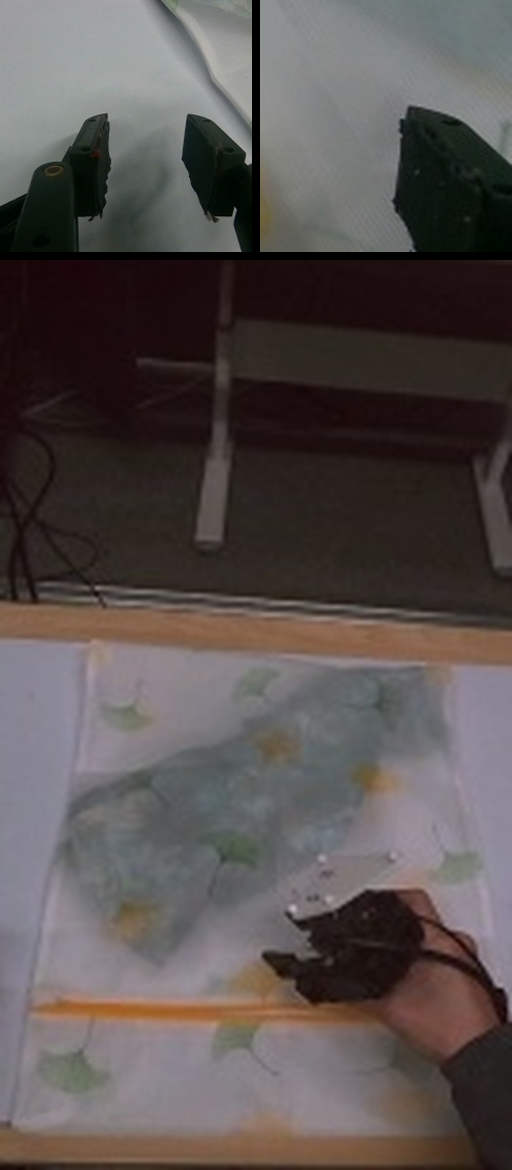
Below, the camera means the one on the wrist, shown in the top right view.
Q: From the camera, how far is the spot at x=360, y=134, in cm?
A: Approximately 15.2 centimetres
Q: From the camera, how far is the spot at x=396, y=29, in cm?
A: Approximately 16.4 centimetres
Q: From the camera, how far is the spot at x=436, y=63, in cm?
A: Approximately 16.4 centimetres
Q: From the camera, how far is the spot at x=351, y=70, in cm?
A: Approximately 15.7 centimetres
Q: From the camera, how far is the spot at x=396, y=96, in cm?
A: Approximately 15.8 centimetres
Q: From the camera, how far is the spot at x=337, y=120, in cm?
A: Approximately 15.1 centimetres
